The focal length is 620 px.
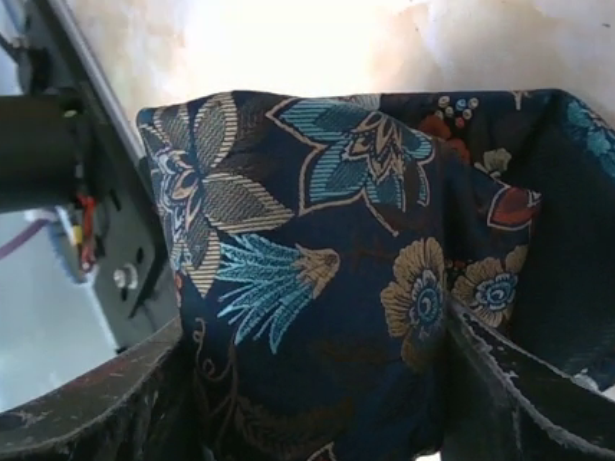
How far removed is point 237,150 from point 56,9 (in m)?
0.32

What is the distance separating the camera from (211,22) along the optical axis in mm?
247

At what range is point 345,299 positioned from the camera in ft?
0.33

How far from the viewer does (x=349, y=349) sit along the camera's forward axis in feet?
0.33

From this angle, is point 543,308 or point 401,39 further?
point 401,39

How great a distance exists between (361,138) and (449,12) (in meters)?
0.07

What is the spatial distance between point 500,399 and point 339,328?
0.03 meters

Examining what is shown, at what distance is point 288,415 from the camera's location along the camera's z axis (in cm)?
10.1

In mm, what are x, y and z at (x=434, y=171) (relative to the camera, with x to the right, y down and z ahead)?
(23, -11, 112)

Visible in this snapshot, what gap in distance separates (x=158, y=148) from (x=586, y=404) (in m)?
0.08

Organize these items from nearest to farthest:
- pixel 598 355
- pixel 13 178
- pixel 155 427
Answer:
pixel 155 427, pixel 598 355, pixel 13 178

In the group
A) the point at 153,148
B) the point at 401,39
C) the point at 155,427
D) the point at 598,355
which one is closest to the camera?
the point at 155,427

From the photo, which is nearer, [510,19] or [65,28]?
[510,19]

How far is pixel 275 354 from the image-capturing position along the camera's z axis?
0.331 feet

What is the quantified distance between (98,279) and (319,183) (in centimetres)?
30.2

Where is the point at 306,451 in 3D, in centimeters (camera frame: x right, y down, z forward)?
(0.0, 3.6, 10.2)

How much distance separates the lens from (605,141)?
128 mm

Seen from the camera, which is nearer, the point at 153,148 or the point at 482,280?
the point at 153,148

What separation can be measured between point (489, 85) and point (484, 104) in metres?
0.02

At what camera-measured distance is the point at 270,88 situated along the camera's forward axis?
0.735 feet

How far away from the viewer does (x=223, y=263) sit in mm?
102

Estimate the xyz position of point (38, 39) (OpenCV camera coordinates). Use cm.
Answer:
(-16.1, -11.5, 37.8)

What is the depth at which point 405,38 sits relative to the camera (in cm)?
17.1
